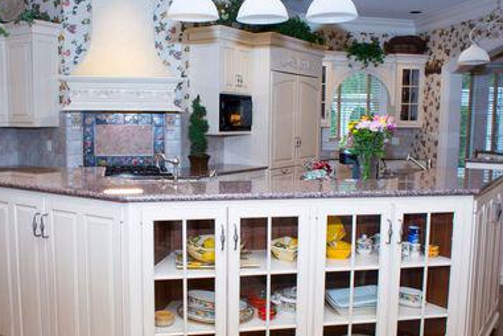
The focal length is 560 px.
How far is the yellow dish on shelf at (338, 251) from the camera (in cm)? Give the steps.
Edge pixels: (326, 249), (351, 249)
True size ~ 12.3 cm
Apparent size = 351 - 326 = 25 px
Distance from the camera = focal length * true size / apparent size = 560 * 12.3 / 25 = 275.5 cm
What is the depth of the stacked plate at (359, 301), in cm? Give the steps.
Edge pixels: (326, 303), (377, 298)
True size ~ 25.6 cm
Apparent size = sqrt((377 - 326)**2 + (303 - 298)**2) = 51 px
Distance from the camera = focal length * true size / apparent size = 560 * 25.6 / 51 = 281.1 cm
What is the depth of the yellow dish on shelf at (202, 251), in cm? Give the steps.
Edge pixels: (205, 234), (205, 264)
True size ~ 13.5 cm
Apparent size = 264 - 234 = 30 px
Distance from the camera = focal length * true size / apparent size = 560 * 13.5 / 30 = 252.0 cm
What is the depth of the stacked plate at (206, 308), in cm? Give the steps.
Edge pixels: (180, 304), (254, 315)
True size ~ 34.9 cm
Apparent size = sqrt((254 - 180)**2 + (315 - 304)**2) = 75 px
Distance from the camera = focal length * true size / apparent size = 560 * 34.9 / 75 = 260.6 cm
